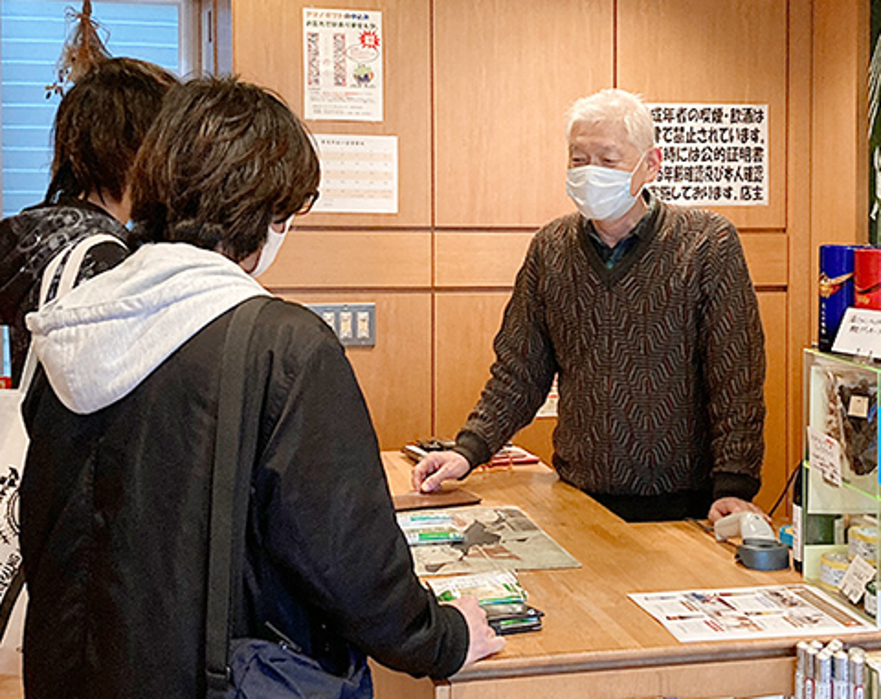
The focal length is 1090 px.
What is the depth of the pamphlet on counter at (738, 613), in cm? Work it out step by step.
Endpoints: (628, 594), (877, 630)
Actual size ≈ 39.6 cm
Size in the image = √((877 − 628)² + (630 − 594)²) = 252 px
Distance from the camera = focal length × actual size ÷ size in the image = 1090 × 39.6 ÷ 252 = 171.3 cm
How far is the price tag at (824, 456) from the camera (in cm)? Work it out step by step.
Endpoints: (808, 427), (841, 486)
Actual size ≈ 11.0 cm
Size in the image = √((841 − 808)² + (486 − 427)²) = 68 px
Distance from the camera = focal length × actual size ÷ size in the image = 1090 × 11.0 ÷ 68 = 176.3 cm
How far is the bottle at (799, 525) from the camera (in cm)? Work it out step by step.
Endpoints: (799, 464), (799, 571)
Actual size ≈ 18.6 cm
Size in the image = 571 − 464 = 107 px
Distance from the camera = focal length × actual size ÷ size in the image = 1090 × 18.6 ÷ 107 = 189.5 cm
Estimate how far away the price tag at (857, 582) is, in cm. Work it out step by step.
Endpoints: (869, 562), (847, 599)
Actual size ≈ 6.8 cm
Size in the image = √((869 − 847)² + (599 − 562)²) = 43 px
Distance from the camera = focal length × actual size ÷ size in the image = 1090 × 6.8 ÷ 43 = 172.4 cm
